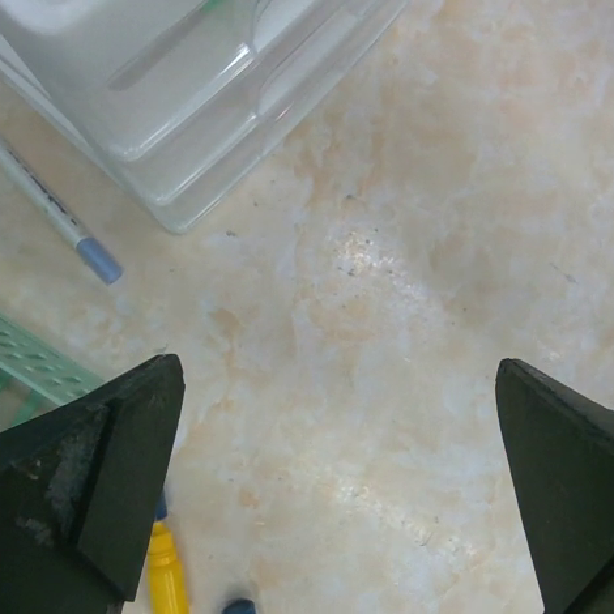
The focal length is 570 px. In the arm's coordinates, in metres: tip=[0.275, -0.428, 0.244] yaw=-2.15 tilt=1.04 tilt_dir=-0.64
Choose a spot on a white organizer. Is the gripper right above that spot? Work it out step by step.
White organizer: pixel (177, 75)
Going straight down, the gripper lands at: (300, 385)
Error right in the image: about -0.057 m
Error up in the image: about 0.118 m
Image right, in the arm's axes = (cos(yaw), sin(yaw)) = (cos(-2.15), sin(-2.15)) = (-0.547, -0.837)
Image up, in the arm's axes = (-sin(yaw), cos(yaw)) = (0.837, -0.547)
Move = error right * image right + error up * image up = -0.057 * (-0.547, -0.837) + 0.118 * (0.837, -0.547) = (0.130, -0.017) m
Goal = tip + move = (0.275, -0.428) + (0.130, -0.017) = (0.405, -0.445) m
Length of the move = sqrt(0.130^2 + (-0.017)^2) = 0.131 m
Lined up (within 0.02 m)? 0.131 >= 0.02, so no
